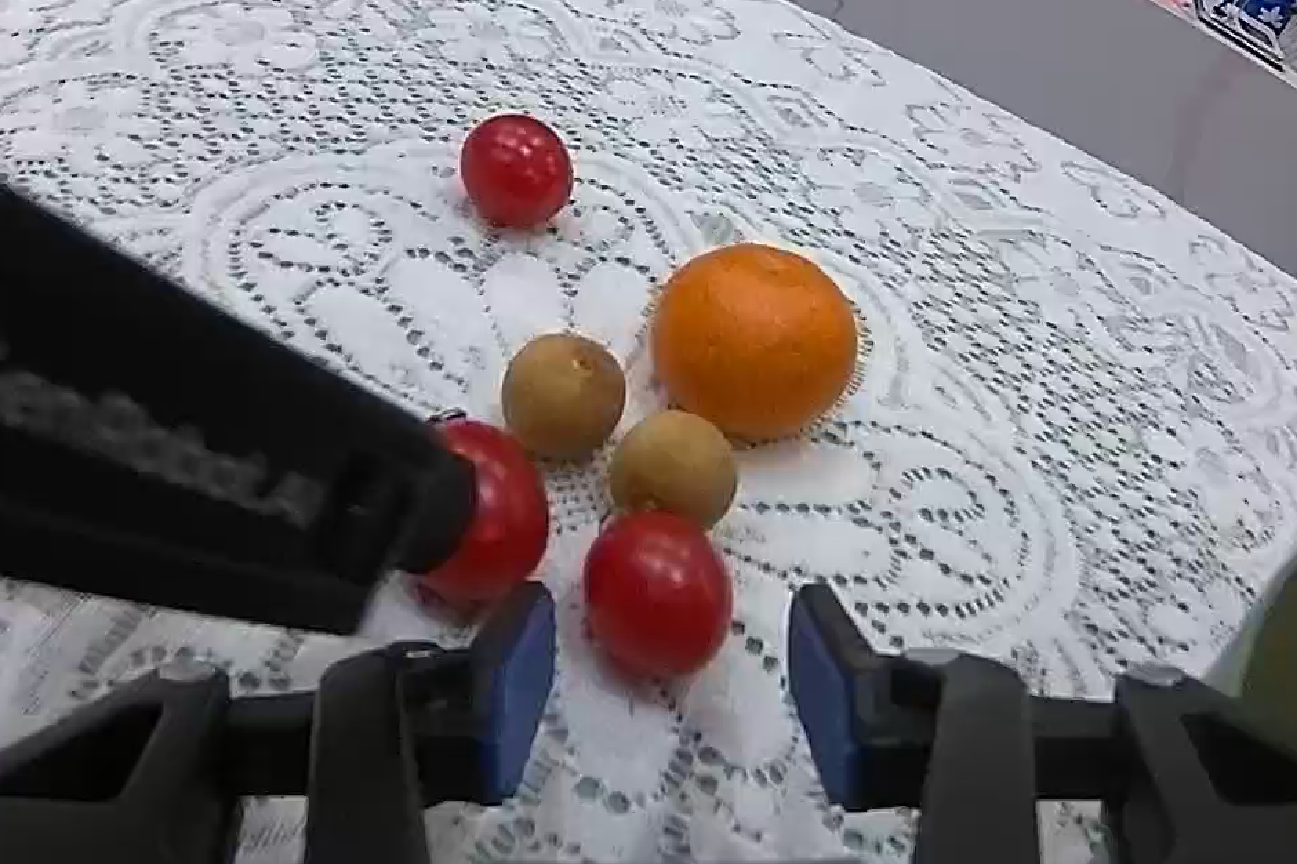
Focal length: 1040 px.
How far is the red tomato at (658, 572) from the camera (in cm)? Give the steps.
Actual size ≈ 3.0 cm
Edge pixels: (658, 511), (658, 676)
Apparent size = 676 - 511 = 165 px
Distance = focal length * actual size / apparent size = 1040 * 3.0 / 165 = 18.9 cm
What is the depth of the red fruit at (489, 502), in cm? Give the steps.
Actual size ≈ 3.2 cm
Edge pixels: (476, 602), (499, 428)
Apparent size = sqrt((499 - 476)^2 + (602 - 428)^2) = 176 px
Distance = focal length * actual size / apparent size = 1040 * 3.2 / 176 = 18.9 cm
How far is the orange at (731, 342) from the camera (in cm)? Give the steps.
Actual size ≈ 4.6 cm
Edge pixels: (651, 342), (856, 342)
Apparent size = 856 - 651 = 205 px
Distance = focal length * actual size / apparent size = 1040 * 4.6 / 205 = 23.3 cm
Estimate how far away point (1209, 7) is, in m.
1.342
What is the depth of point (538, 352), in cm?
21.5
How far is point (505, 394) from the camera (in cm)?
21.5
